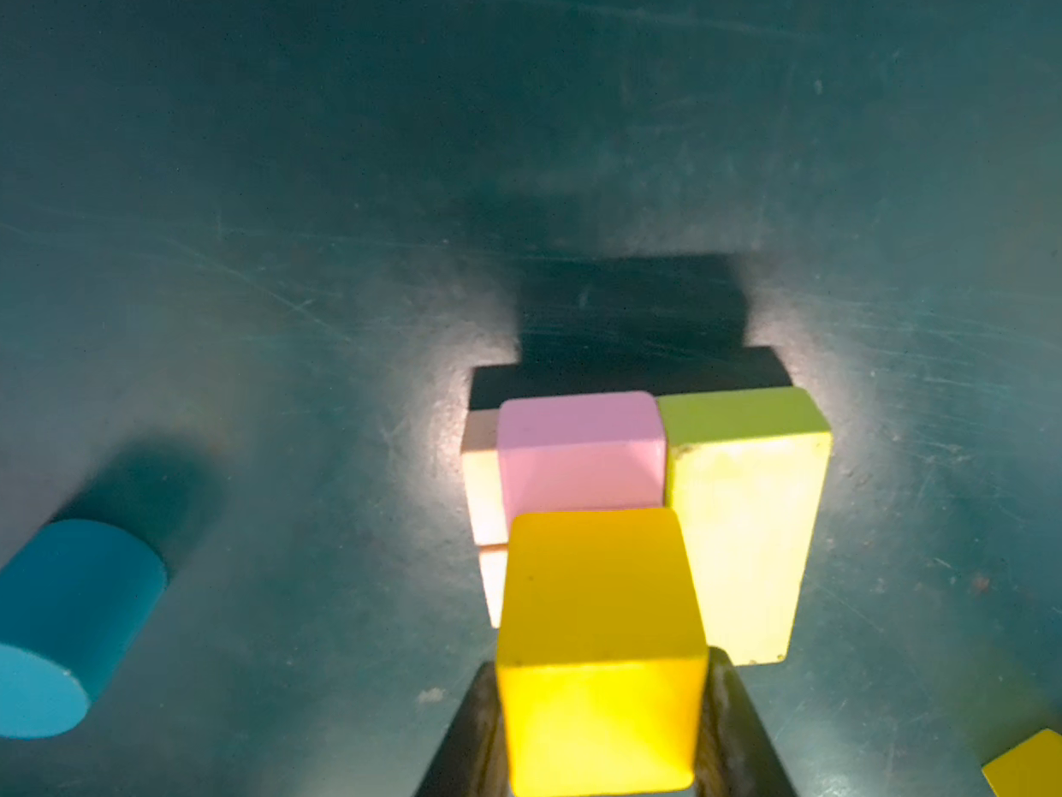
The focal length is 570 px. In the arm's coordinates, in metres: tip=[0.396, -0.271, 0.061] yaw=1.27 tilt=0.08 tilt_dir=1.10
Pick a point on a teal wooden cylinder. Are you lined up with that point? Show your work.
Teal wooden cylinder: pixel (14, 674)
Where the gripper would land: (588, 690)
Error right in the image ≈ -0.111 m
Error up in the image ≈ -0.016 m (as if seen from straight overhead; perspective puts the point's pixel above the landing spot)
Image right, in the arm's axes = (cos(yaw), sin(yaw)) = (cos(1.27), sin(1.27)) = (0.296, 0.955)
Image up, in the arm's axes = (-sin(yaw), cos(yaw)) = (-0.955, 0.296)
Move = error right × image right + error up × image up = -0.111 × (0.296, 0.955) + (-0.016) × (-0.955, 0.296) = (-0.018, -0.111) m
Target = tip + move = (0.396, -0.271) + (-0.018, -0.111) = (0.378, -0.382) m
Length of the move = √((-0.018)² + (-0.111)²) = 0.112 m
Lined up (within 0.02 m)? 0.112 ≥ 0.02, so no
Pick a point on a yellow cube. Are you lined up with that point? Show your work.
Yellow cube: pixel (602, 645)
Where the gripper would land: (588, 690)
Error right in the image ≈ 0.001 m
Error up in the image ≈ 0.016 m
Image right, in the arm's axes = (cos(yaw), sin(yaw)) = (cos(1.27), sin(1.27)) = (0.296, 0.955)
Image up, in the arm's axes = (-sin(yaw), cos(yaw)) = (-0.955, 0.296)
Move = error right × image right + error up × image up = 0.001 × (0.296, 0.955) + 0.016 × (-0.955, 0.296) = (-0.015, 0.006) m
Target = tip + move = (0.396, -0.271) + (-0.015, 0.006) = (0.381, -0.265) m
Length of the move = √((-0.015)² + 0.006²) = 0.016 m
Lined up (within 0.02 m)? 0.016 < 0.02, so yes
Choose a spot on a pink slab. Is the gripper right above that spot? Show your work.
Pink slab: pixel (579, 445)
Where the gripper would land: (588, 690)
Error right in the image ≈ 0.001 m
Error up in the image ≈ 0.028 m
Image right, in the arm's axes = (cos(yaw), sin(yaw)) = (cos(1.27), sin(1.27)) = (0.296, 0.955)
Image up, in the arm's axes = (-sin(yaw), cos(yaw)) = (-0.955, 0.296)
Move = error right × image right + error up × image up = 0.001 × (0.296, 0.955) + 0.028 × (-0.955, 0.296) = (-0.026, 0.009) m
Target = tip + move = (0.396, -0.271) + (-0.026, 0.009) = (0.370, -0.262) m
Length of the move = √((-0.026)² + 0.009²) = 0.028 m
Lined up (within 0.02 m)? 0.028 ≥ 0.02, so no
